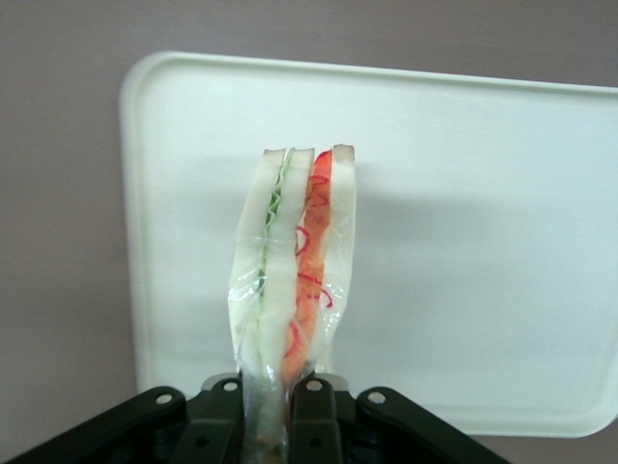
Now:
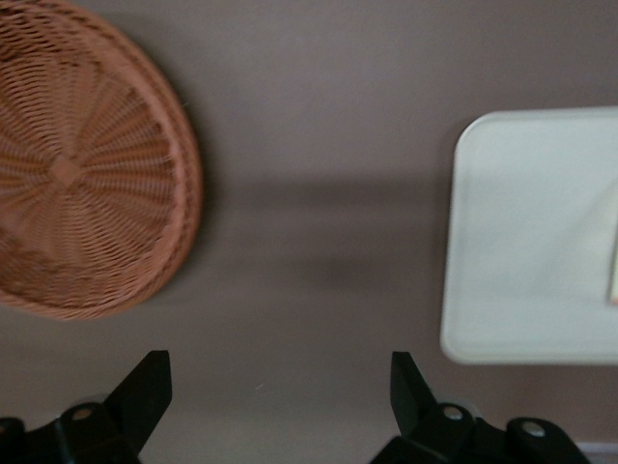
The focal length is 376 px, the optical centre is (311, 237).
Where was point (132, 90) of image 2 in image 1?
out of view
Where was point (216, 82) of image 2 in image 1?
out of view
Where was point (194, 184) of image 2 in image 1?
out of view
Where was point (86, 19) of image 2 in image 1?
out of view
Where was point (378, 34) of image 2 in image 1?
out of view
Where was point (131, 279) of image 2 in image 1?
out of view
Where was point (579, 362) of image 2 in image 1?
hidden
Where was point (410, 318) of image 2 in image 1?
[106, 353]
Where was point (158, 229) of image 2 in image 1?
out of view
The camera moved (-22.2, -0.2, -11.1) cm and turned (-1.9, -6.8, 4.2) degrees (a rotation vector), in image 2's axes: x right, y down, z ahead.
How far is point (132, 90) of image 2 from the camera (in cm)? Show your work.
Match in image 1: out of view, so can't triangulate
Depth ~ 34.6 cm
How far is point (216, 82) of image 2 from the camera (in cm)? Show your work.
Match in image 1: out of view, so can't triangulate
Depth ~ 35.2 cm
